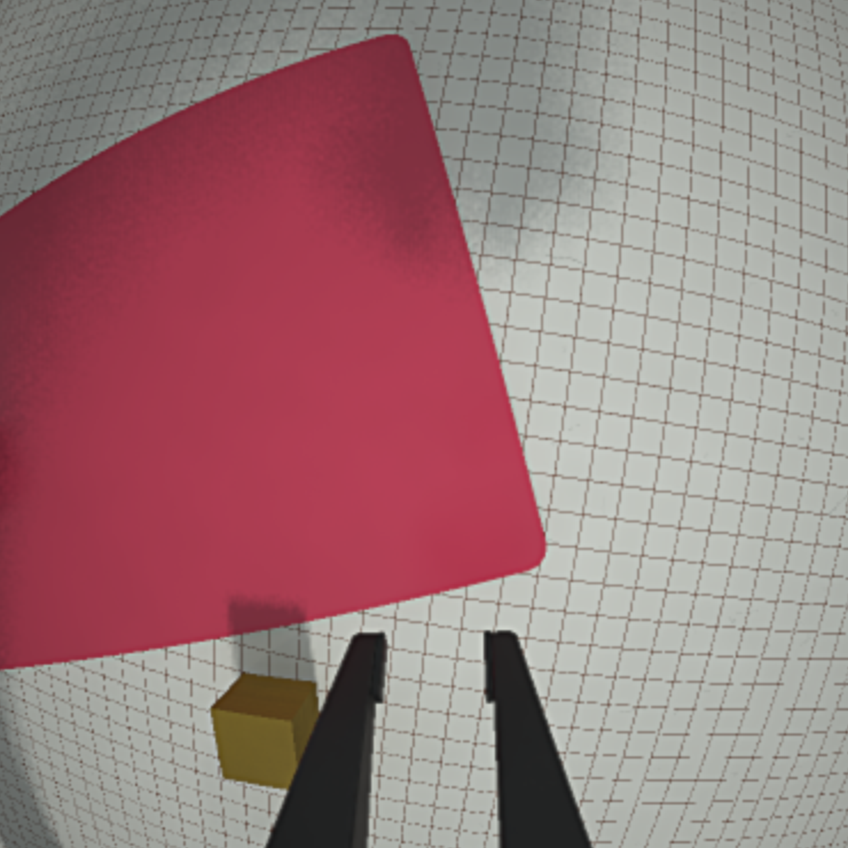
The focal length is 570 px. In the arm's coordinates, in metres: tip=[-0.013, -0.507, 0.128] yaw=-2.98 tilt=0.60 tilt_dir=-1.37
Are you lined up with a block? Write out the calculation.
Block: pixel (264, 727)
Spot straight below the gripper: (459, 542)
Gap right in the picture: about -0.071 m
Gap up in the picture: about -0.062 m
Picture right, in the arm's axes = (cos(yaw), sin(yaw)) = (cos(-2.98), sin(-2.98)) = (-0.987, -0.161)
Picture up, in the arm's axes = (-sin(yaw), cos(yaw)) = (0.161, -0.987)
Move = gap right * picture right + gap up * picture up = -0.071 * (-0.987, -0.161) + (-0.062) * (0.161, -0.987) = (0.060, 0.073) m
New position = tip + move = (-0.013, -0.507) + (0.060, 0.073) = (0.047, -0.434) m
Length of the move = sqrt(0.060^2 + 0.073^2) = 0.094 m
Lined up (within 0.02 m)? 0.094 >= 0.02, so no
